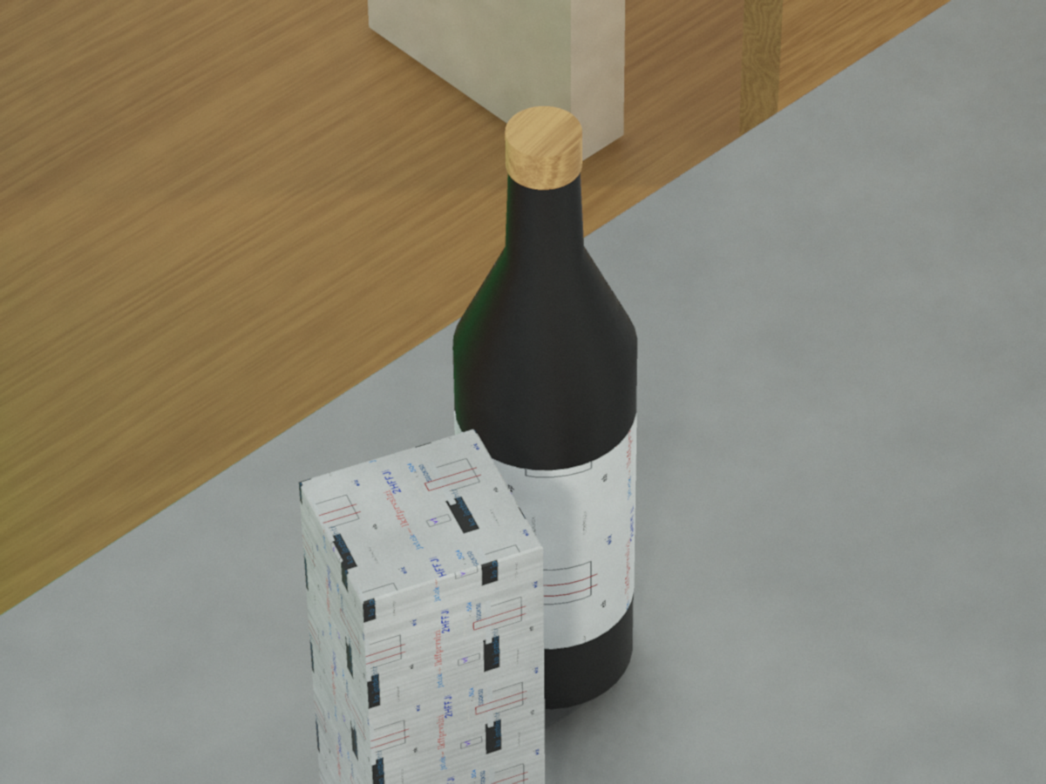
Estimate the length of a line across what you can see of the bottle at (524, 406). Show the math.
True size ~ 7.5 cm
Edges: (454, 406), (636, 408)
Size in the image = sqrt((636 - 454)**2 + (408 - 406)**2) = 182 px
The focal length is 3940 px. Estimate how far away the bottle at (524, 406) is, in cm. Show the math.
Depth = focal length * true size / size in the image = 3940 * 7.5 / 182 = 162.4 cm
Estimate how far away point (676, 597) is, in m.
1.764
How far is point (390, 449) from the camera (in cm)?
183.1
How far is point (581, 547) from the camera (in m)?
1.649
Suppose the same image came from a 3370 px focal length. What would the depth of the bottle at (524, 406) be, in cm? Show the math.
Depth = focal length * true size / size in the image = 3370 * 7.5 / 182 = 138.9 cm
